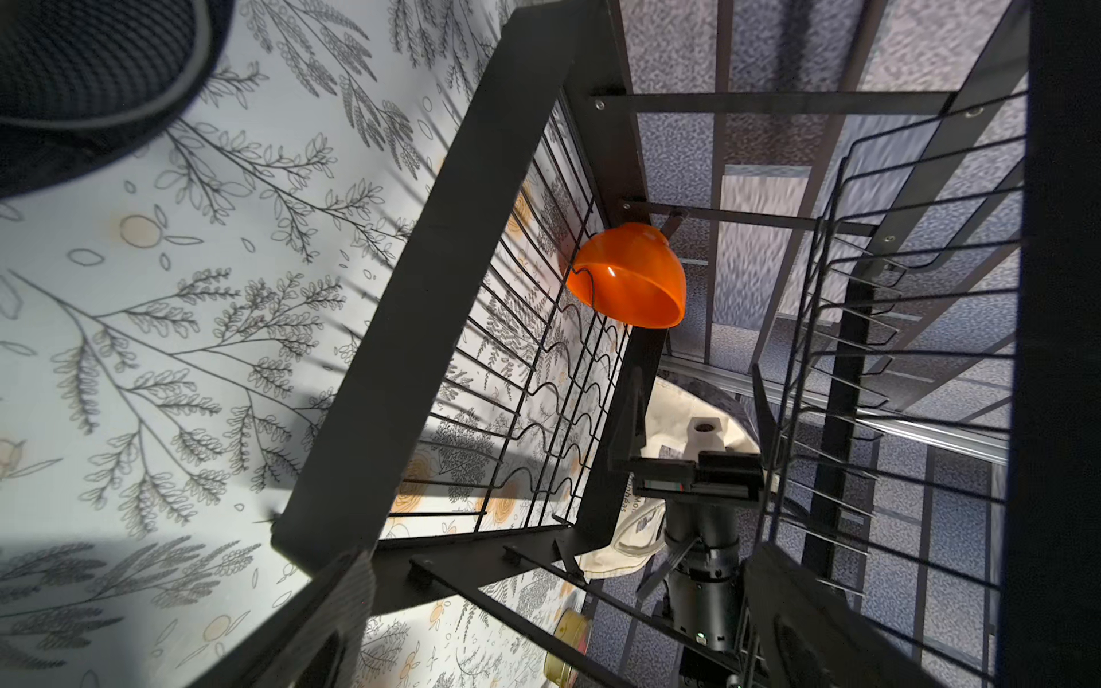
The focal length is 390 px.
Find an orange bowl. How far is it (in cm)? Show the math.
Location: (625, 266)
Endpoints: (578, 252), (686, 291)
Apparent size = √((686 − 578)² + (291 − 252)²) = 115 px
Actual size ≈ 9.3 cm
Distance from the camera = focal length × actual size / apparent size = 390 × 9.3 / 115 = 31.5 cm
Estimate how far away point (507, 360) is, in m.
0.315
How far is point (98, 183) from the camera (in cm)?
10.7
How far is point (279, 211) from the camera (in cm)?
14.7
